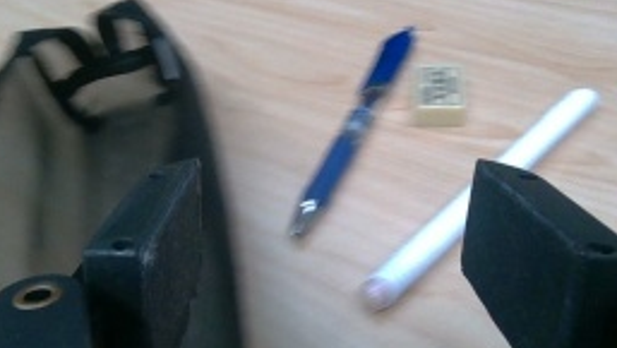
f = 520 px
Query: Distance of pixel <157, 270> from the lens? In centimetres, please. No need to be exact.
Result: 7 cm
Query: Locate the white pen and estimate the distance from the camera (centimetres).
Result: <435, 238>, 20 cm
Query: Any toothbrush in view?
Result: no
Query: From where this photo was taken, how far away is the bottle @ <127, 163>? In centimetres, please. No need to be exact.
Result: can't see any bottle
